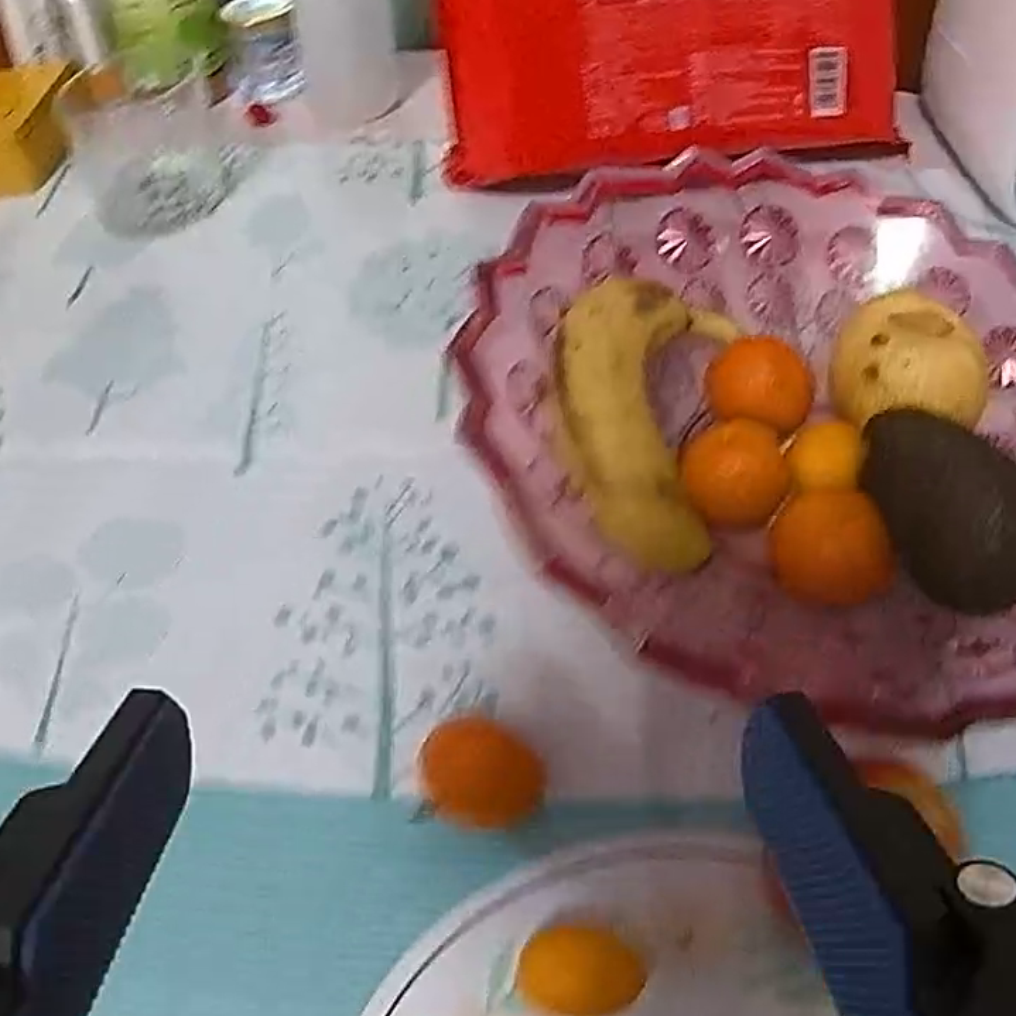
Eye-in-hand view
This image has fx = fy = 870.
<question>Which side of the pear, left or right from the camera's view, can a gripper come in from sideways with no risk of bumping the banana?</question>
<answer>right</answer>
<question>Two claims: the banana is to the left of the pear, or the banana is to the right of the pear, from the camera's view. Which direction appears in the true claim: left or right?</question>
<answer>left</answer>
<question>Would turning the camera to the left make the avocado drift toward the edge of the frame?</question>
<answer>yes</answer>
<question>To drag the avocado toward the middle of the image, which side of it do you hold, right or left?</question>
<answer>left</answer>
